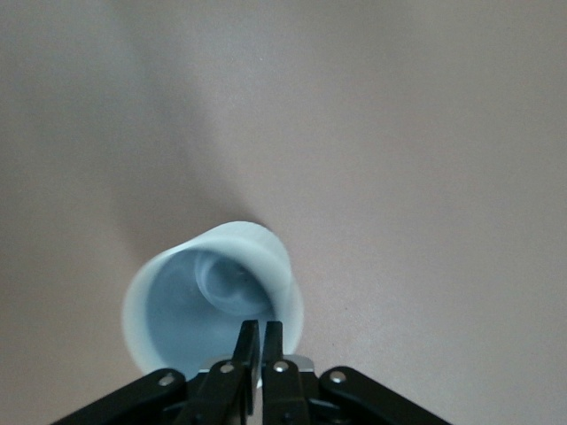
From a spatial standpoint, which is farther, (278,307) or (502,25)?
(502,25)

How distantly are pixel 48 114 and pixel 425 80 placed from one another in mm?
293

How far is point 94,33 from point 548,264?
0.409 metres

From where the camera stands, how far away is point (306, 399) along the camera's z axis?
0.101 m

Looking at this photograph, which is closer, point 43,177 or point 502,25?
point 43,177

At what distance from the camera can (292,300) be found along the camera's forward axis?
258mm

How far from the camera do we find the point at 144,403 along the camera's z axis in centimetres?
9.8

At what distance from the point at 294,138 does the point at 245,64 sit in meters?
0.068

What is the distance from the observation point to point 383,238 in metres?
0.275

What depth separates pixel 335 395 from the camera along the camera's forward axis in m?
0.103

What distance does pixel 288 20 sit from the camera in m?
0.266

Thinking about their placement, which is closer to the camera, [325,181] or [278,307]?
[278,307]

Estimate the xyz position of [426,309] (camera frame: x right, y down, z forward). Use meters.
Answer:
(0.115, 0.078, 0.279)

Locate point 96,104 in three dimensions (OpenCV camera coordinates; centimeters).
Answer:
(-14.2, -8.2, 25.5)

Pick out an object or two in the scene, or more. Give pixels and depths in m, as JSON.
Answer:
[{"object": "cup", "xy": [178, 310], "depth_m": 0.226}]

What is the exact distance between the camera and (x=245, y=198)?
0.867ft

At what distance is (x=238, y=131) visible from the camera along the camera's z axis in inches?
10.38

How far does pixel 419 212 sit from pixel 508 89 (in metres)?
0.128
